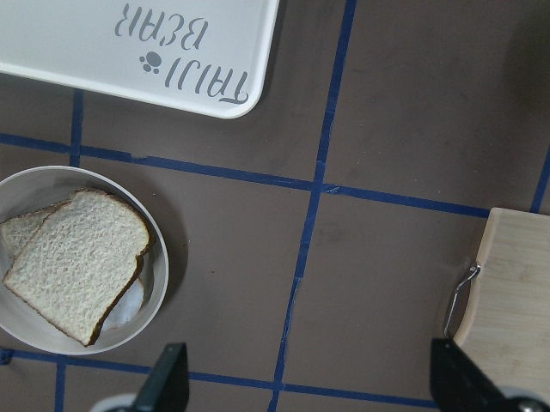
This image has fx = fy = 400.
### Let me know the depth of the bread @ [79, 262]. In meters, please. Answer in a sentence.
The bread @ [79, 262] is at a depth of 0.394 meters.

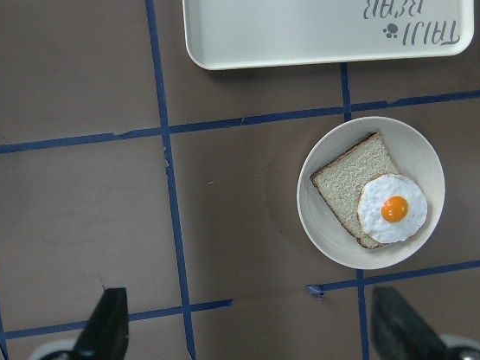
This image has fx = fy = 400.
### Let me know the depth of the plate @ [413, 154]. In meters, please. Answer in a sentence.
The plate @ [413, 154] is at a depth of 0.530 meters.

